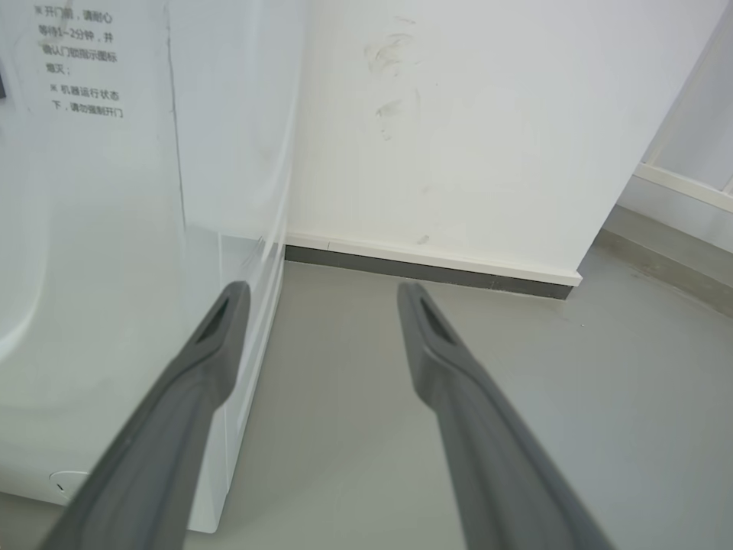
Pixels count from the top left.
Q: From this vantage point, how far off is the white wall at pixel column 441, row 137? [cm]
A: 77.0
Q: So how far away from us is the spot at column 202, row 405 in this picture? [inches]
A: 2.8
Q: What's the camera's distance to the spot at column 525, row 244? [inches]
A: 35.3
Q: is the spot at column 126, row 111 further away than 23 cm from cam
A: no
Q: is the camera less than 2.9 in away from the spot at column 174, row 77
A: no
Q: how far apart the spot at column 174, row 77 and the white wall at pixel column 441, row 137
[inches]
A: 27.4
